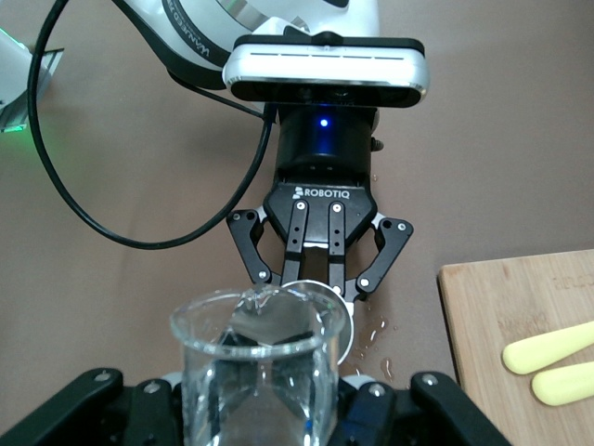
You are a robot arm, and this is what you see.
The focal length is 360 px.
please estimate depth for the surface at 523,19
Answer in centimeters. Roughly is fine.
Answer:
44 centimeters
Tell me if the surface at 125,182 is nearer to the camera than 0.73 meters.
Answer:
yes
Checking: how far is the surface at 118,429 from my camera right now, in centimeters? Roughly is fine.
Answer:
10 centimeters
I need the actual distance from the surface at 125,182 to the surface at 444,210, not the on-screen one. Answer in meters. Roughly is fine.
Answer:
0.40 meters
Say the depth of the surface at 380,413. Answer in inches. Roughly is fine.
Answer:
4 inches
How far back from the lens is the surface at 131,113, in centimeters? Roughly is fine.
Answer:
54 centimeters
